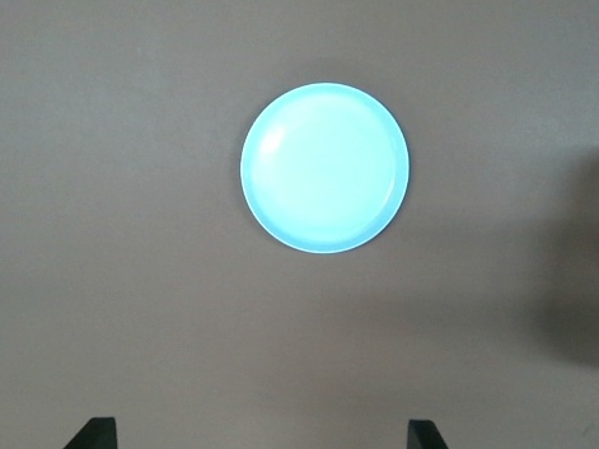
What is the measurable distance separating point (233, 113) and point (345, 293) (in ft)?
0.798

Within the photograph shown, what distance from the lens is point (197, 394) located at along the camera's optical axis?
23.74 inches

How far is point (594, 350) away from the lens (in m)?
0.580

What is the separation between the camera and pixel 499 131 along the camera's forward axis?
556 mm

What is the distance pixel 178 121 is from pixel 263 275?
0.201 m

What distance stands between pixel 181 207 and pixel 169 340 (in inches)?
6.46

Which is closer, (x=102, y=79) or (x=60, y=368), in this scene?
(x=102, y=79)

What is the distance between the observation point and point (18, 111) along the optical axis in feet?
1.873

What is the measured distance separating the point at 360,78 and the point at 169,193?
0.827 feet

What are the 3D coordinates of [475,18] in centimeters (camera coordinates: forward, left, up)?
(54.4, -18.7, 21.9)

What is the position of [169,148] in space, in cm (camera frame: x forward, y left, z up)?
(57.0, 14.9, 8.7)

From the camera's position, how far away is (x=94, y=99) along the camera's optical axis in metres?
0.567

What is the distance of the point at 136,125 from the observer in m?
0.568

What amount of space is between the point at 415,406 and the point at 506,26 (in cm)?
44.6

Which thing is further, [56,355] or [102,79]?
[56,355]

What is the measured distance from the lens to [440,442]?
131 millimetres

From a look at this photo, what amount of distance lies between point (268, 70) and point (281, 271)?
0.227 metres

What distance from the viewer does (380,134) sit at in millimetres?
550

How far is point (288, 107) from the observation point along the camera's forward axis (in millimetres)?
549

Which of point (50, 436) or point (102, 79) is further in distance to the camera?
point (50, 436)

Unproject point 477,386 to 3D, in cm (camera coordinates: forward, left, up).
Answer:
(59.0, -21.7, -19.7)
